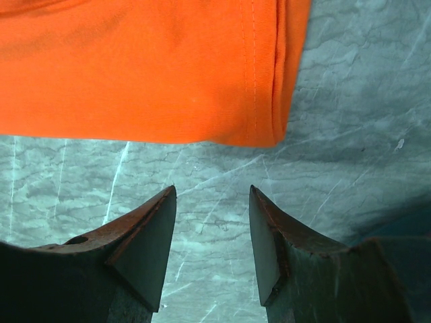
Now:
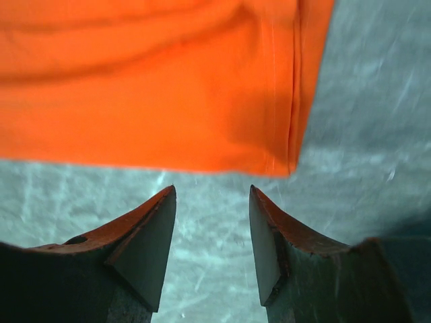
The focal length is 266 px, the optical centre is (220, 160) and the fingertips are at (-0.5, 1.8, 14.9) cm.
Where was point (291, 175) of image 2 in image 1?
[278, 145]
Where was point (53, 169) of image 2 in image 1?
out of view
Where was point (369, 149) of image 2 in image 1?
[374, 110]
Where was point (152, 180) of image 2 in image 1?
[115, 154]
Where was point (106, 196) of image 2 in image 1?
[65, 174]
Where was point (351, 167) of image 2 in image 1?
[352, 134]
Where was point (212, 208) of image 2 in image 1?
[187, 185]
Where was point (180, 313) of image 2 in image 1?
[162, 304]
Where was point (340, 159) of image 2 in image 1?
[338, 123]
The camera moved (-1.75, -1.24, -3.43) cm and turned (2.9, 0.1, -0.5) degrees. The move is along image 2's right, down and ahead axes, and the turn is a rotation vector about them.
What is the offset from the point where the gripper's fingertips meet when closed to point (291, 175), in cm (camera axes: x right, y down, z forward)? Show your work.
Same point in image 1: (278, 145)
Lens distortion: small
With the camera's turn undone = (278, 145) rotated by (-2.9, -0.1, 0.5) degrees = (277, 159)
Shift in y = 159 - 175 = -16 px
Pixels from centre = 159 - 160 = -1 px
Depth = (focal length * move down - pixels from centre * move ahead) / shift = (266 * (-1.24) - (-1) * (-3.43)) / (-16) = (-329.84 - 3.43) / (-16) = -333.27 / (-16) = 20.8 cm
Right of the camera = (x - centre x) * depth / focal length = (291 - 220) * 20.8 / 266 = 5.6 cm
Down from the camera = (y - centre y) * depth / focal length = (175 - 160) * 20.8 / 266 = 1.2 cm
From the fingertips = (right, down, depth) - fingertips = (5.6, 1.2, 20.8) - (-0.5, 1.8, 14.9) = (6.1, -0.6, 5.9) cm
Between the fingers? no
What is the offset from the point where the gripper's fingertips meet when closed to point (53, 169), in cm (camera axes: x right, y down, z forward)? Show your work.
Same point in image 1: out of view, so can't triangulate
Depth by eye: about 22.1 cm
Right of the camera: about -14.1 cm
Down from the camera: about 0.8 cm
From the fingertips = (right, down, depth) - fingertips = (-14.1, 0.8, 22.1) - (-0.5, 1.8, 14.9) = (-13.6, -1.0, 7.2) cm
Between the fingers? no
